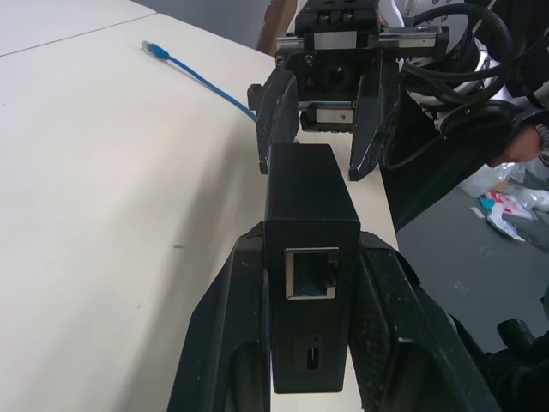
To grasp the small black box at (311, 219), the gripper must open about 19 millimeters.
The actual length of the small black box at (311, 219) is close to 72 millimeters.
